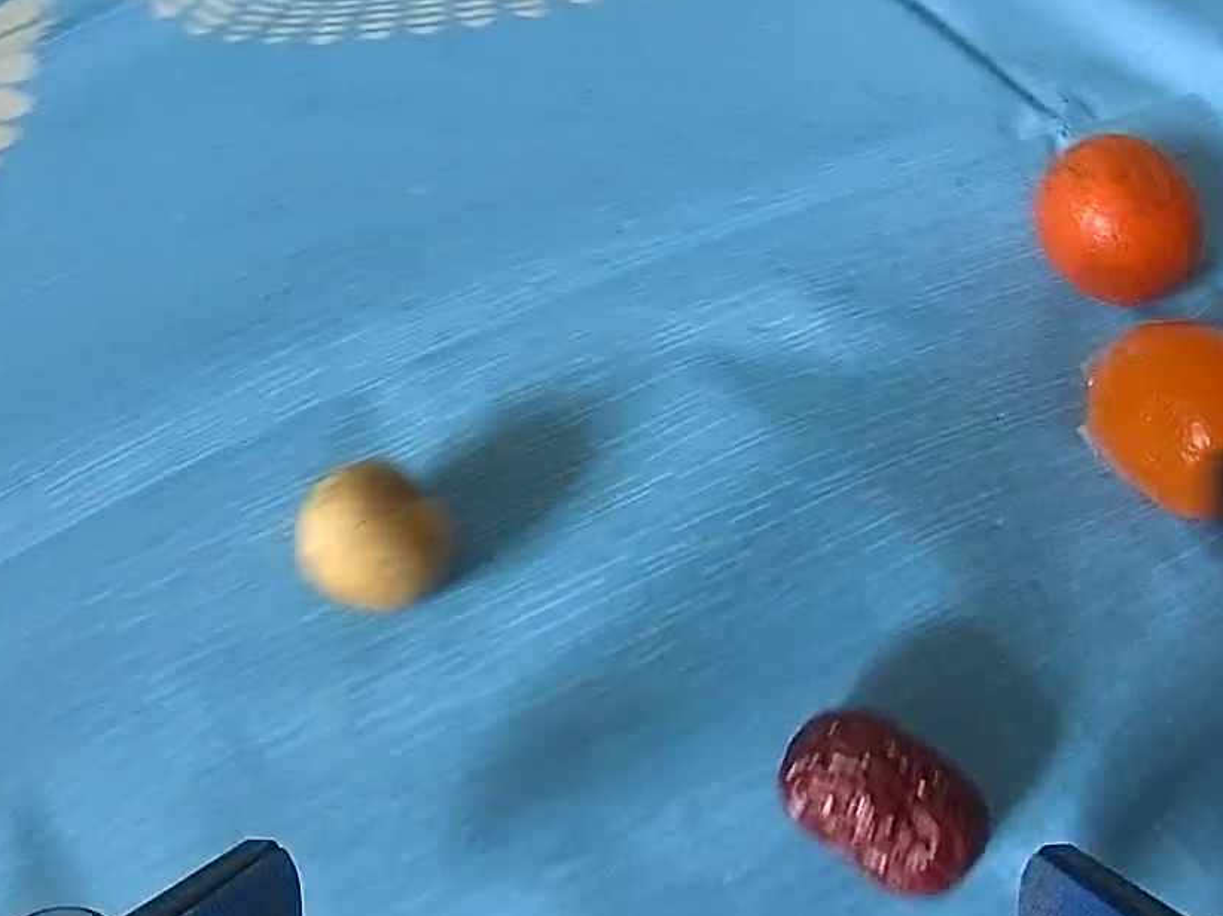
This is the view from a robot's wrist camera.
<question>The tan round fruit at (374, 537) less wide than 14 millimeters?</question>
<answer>no</answer>
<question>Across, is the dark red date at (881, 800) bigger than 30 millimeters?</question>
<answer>no</answer>
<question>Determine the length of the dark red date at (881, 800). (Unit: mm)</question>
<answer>32</answer>
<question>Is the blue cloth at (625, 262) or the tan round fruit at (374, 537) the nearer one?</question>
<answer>tan round fruit</answer>
